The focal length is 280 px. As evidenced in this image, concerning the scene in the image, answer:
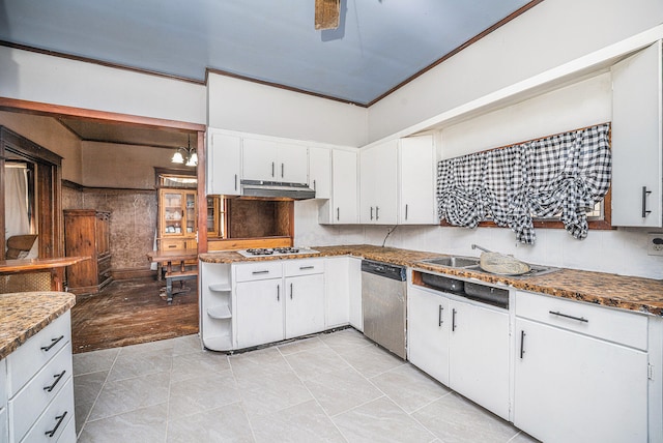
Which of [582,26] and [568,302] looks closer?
[568,302]

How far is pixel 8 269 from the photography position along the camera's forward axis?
2.53m

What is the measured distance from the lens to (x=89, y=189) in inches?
222

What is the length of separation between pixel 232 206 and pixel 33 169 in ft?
10.2

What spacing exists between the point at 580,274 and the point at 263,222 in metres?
3.18

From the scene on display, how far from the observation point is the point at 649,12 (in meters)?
1.64

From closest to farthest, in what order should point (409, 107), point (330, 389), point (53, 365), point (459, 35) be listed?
point (53, 365) → point (330, 389) → point (459, 35) → point (409, 107)

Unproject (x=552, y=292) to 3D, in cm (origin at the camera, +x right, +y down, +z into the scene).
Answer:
(116, 37, 148)

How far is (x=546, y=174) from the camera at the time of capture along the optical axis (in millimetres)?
2061

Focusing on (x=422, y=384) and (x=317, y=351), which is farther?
(x=317, y=351)

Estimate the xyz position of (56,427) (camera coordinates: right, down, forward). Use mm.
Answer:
(-1228, 923, 1263)

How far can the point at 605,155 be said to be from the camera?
177cm

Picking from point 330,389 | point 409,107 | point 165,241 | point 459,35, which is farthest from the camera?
point 165,241

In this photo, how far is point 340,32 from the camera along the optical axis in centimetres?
246

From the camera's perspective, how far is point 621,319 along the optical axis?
1277 mm

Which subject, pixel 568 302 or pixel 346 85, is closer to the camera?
pixel 568 302

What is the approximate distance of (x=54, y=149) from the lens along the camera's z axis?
4.33m

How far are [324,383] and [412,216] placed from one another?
1754mm

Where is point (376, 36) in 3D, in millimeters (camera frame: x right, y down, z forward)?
(402, -1649, 2521)

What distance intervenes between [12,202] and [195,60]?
334 centimetres

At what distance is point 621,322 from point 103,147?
25.3 feet

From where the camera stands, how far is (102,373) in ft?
7.80

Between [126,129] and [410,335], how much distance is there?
5707 millimetres
